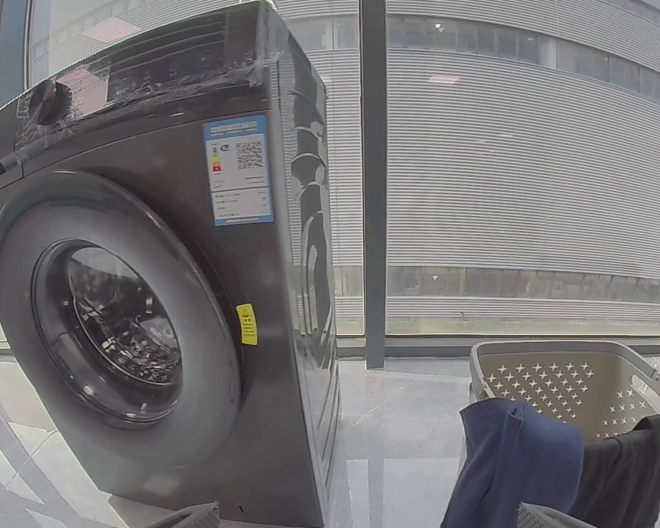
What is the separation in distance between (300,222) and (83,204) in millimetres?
272

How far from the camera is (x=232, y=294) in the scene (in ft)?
1.259

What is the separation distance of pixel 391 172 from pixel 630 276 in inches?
43.67

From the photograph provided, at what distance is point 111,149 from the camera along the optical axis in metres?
0.351

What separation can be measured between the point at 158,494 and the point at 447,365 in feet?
3.272

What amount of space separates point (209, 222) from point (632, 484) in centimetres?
69.8

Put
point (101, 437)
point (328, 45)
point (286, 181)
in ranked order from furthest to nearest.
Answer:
point (328, 45)
point (101, 437)
point (286, 181)

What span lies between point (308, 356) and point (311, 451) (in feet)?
0.513

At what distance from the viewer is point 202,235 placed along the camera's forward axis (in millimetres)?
369

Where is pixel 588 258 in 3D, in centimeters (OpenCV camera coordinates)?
(101.4, -7.3, 108.0)

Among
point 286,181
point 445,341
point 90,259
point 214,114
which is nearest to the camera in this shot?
point 214,114

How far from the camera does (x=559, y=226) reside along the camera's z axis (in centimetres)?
106.8

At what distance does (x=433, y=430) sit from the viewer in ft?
2.582

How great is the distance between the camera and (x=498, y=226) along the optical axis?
1.100 metres

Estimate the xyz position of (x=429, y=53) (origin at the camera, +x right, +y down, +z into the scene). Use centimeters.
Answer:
(30.3, -70.4, 98.3)

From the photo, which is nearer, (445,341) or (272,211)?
(272,211)

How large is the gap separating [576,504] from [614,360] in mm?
359

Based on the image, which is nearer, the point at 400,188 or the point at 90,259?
the point at 90,259

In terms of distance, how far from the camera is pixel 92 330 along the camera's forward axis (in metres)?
0.538

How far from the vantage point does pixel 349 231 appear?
1128mm

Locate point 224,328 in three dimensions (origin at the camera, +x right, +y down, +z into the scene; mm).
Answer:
(-117, 68, 348)

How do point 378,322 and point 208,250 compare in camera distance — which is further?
point 378,322

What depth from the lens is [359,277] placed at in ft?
3.840
